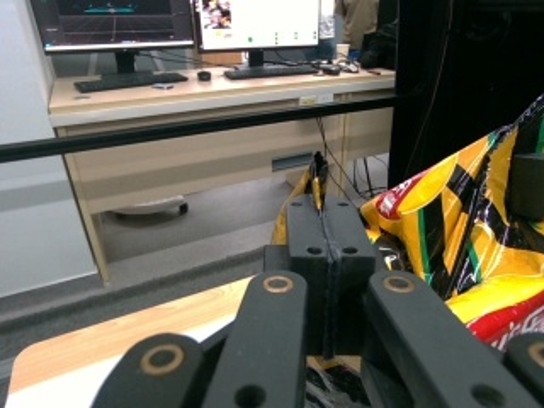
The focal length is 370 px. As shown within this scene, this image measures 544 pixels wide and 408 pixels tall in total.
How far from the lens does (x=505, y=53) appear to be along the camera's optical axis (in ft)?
4.407

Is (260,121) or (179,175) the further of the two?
(179,175)

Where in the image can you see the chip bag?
(471, 230)

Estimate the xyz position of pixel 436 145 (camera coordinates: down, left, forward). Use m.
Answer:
(-0.250, -0.700, 1.554)

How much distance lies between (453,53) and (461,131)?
340 mm

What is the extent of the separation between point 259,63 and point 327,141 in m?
0.549

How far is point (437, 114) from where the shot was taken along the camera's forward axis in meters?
1.478

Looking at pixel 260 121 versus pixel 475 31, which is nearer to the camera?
pixel 260 121

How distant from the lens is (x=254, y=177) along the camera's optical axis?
1.685 metres

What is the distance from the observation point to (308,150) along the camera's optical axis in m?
1.749

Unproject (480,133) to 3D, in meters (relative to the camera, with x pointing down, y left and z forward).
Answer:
(-0.292, -0.863, 1.503)

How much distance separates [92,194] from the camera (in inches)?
55.38

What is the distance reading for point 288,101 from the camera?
1.553 m

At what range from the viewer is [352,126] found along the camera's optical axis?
1.782 meters

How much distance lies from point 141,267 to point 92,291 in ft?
0.710

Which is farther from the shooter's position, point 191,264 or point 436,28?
point 191,264

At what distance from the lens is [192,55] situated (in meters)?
2.101

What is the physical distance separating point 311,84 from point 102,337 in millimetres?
1337
